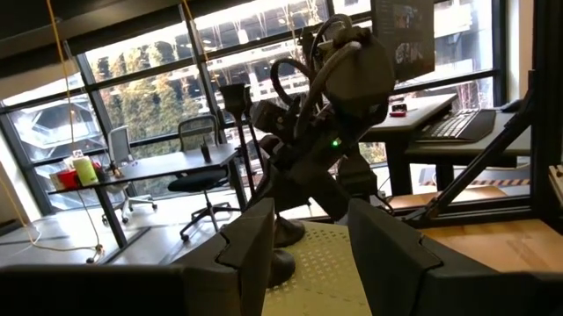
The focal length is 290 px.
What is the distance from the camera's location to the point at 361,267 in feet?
0.300

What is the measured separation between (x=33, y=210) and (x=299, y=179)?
17.456ft

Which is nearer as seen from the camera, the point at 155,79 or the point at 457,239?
the point at 457,239

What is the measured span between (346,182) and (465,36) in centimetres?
323.2

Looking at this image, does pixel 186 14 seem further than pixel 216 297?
Yes

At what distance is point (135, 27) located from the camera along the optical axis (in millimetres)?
3270

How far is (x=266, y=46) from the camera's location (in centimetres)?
320.5

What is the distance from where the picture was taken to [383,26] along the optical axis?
0.945 metres

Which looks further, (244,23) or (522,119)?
(244,23)

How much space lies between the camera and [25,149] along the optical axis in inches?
155.59

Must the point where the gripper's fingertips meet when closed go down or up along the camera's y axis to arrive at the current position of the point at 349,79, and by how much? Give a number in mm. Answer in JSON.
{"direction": "up", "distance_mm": 92}

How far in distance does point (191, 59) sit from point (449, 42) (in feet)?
9.425

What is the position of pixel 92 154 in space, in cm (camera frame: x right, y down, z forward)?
(-258.7, -9.2, 381.6)

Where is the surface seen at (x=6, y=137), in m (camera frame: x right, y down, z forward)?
(-3.831, -0.324, 3.893)

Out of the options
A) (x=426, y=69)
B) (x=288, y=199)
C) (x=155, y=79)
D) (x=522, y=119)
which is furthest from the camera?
(x=155, y=79)

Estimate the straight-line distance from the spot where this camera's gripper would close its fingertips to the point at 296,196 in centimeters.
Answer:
21.7

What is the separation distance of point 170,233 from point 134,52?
7.272 feet

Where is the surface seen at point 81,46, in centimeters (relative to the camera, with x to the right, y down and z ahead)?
(-246.0, -139.5, 341.6)

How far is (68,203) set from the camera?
4064mm

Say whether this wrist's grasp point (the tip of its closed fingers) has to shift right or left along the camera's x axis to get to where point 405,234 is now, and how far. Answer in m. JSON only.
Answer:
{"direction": "right", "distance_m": 0.022}

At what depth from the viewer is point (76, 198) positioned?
4.000 metres

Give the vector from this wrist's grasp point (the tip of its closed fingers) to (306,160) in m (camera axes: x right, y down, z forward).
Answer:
(0.014, -0.020, 0.200)

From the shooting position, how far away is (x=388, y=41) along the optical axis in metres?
0.973

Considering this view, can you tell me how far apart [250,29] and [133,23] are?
1371 mm

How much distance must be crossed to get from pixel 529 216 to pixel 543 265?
0.512 feet

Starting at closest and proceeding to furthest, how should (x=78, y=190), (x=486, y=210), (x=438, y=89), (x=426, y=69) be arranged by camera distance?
(x=486, y=210) < (x=426, y=69) < (x=78, y=190) < (x=438, y=89)

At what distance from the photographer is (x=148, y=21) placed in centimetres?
323.2
